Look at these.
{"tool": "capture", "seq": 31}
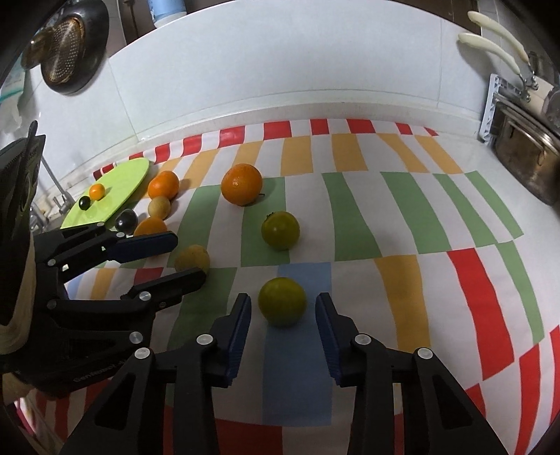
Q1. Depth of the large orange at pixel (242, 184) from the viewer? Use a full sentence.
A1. The picture puts the large orange at pixel (242, 184) at a depth of 18.4 cm.

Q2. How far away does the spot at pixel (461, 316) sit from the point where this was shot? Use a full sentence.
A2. From the viewpoint of this photo, the spot at pixel (461, 316) is 10.6 cm away.

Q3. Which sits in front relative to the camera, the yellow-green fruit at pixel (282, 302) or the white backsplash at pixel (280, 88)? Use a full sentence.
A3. Between the white backsplash at pixel (280, 88) and the yellow-green fruit at pixel (282, 302), the nearer to the camera turns out to be the yellow-green fruit.

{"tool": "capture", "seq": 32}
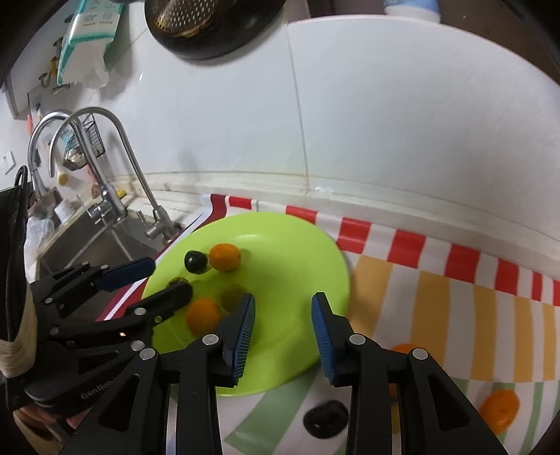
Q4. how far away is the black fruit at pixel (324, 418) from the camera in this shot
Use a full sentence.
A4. The distance between the lens and the black fruit at pixel (324, 418) is 10.0 cm.

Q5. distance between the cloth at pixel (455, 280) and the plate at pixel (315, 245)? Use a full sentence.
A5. A straight line from the cloth at pixel (455, 280) to the plate at pixel (315, 245) would be 16.3 cm long.

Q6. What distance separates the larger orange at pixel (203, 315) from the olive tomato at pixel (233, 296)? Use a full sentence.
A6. The actual distance between the larger orange at pixel (203, 315) and the olive tomato at pixel (233, 296) is close to 4.8 cm.

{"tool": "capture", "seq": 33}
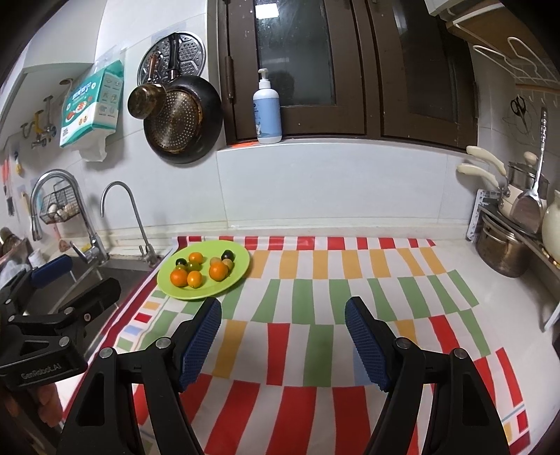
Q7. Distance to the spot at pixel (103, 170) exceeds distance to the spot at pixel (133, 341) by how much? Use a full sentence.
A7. Along the optical axis, the spot at pixel (103, 170) is offset behind the spot at pixel (133, 341) by 21.6 cm.

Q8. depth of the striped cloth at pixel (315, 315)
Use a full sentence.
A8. The striped cloth at pixel (315, 315) appears at a camera distance of 33.7 cm.

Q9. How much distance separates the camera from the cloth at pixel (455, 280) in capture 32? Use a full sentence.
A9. Relative to the camera, the cloth at pixel (455, 280) in capture 32 sits at a depth of 17.4 cm.

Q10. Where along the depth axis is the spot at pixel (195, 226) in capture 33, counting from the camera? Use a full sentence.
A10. The spot at pixel (195, 226) in capture 33 has a depth from the camera of 57.1 cm.

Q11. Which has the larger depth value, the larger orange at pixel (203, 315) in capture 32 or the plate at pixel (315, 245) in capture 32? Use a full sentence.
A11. When the larger orange at pixel (203, 315) in capture 32 and the plate at pixel (315, 245) in capture 32 are compared by camera distance, the farther is the plate.

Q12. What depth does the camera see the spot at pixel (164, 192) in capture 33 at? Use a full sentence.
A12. Measured from the camera, the spot at pixel (164, 192) in capture 33 is 52.8 cm away.

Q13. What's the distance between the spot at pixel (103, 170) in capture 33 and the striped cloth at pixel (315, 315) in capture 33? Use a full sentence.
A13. distance from the spot at pixel (103, 170) in capture 33 to the striped cloth at pixel (315, 315) in capture 33 is roughly 75.4 cm

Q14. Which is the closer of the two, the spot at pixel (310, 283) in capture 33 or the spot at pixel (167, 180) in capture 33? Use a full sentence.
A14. In the depth comparison of the spot at pixel (310, 283) in capture 33 and the spot at pixel (167, 180) in capture 33, the closer one is the spot at pixel (310, 283) in capture 33.

